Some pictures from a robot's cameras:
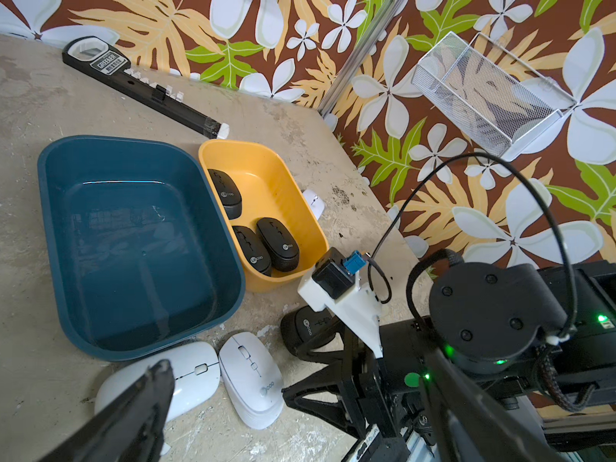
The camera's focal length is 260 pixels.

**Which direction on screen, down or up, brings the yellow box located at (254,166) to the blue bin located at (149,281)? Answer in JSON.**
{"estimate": "down"}

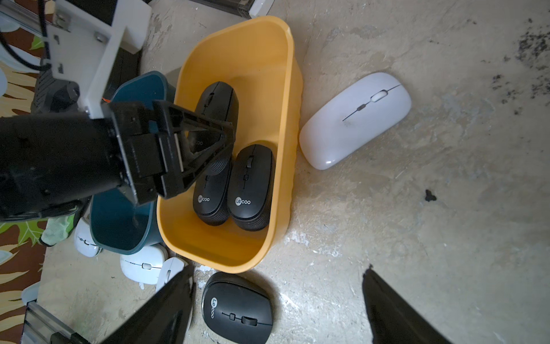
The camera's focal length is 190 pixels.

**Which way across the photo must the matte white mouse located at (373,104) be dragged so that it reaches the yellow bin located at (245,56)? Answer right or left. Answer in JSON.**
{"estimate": "left"}

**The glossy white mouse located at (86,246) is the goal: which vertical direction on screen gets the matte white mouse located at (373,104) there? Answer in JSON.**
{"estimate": "down"}

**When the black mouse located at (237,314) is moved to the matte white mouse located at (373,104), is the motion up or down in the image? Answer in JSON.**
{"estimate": "up"}

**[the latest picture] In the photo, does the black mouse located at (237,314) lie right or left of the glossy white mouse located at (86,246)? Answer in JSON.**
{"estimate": "right"}

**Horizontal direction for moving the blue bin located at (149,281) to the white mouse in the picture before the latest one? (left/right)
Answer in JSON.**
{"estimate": "right"}

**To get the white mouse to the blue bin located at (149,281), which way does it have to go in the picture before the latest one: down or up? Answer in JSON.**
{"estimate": "up"}

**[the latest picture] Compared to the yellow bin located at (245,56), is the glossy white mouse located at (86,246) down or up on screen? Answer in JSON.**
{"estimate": "down"}

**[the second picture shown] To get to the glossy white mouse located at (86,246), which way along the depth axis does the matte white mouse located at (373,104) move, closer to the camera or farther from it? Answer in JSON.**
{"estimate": "farther"}

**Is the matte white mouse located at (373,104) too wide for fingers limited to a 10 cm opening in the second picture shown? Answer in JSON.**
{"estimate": false}

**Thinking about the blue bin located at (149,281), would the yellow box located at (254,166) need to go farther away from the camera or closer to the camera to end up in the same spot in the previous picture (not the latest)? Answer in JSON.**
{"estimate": "closer"}

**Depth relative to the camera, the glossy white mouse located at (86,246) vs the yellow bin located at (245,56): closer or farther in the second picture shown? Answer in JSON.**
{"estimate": "farther"}

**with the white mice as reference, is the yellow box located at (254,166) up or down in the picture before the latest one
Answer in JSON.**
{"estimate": "up"}

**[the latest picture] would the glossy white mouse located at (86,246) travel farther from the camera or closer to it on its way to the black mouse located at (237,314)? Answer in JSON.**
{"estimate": "closer"}

